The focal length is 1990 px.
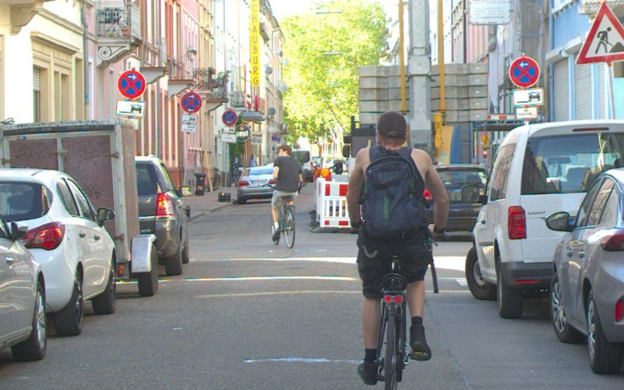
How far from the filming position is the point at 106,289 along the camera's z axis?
1834 centimetres

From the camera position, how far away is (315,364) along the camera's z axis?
48.6 ft

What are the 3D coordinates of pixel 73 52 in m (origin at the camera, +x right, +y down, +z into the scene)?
(-5.36, -3.18, 44.95)

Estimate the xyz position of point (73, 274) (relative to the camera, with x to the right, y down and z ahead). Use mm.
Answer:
(-2041, 670, 17097)

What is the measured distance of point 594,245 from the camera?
48.5 ft

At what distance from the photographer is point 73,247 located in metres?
17.0

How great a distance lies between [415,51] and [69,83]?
30.0 feet

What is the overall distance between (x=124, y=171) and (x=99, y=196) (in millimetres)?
2454

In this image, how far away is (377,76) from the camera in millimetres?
49466

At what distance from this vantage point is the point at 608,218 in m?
14.8

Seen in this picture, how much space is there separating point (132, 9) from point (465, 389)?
40.3 meters

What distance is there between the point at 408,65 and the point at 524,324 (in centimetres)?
3126

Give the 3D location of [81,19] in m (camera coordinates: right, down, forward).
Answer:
(-5.28, -3.98, 45.65)

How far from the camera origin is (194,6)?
78.0 metres

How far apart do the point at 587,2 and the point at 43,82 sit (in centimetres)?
1387

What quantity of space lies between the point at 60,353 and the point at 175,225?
10.3 meters

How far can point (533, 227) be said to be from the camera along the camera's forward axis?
1833 centimetres

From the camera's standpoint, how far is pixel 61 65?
4328 cm
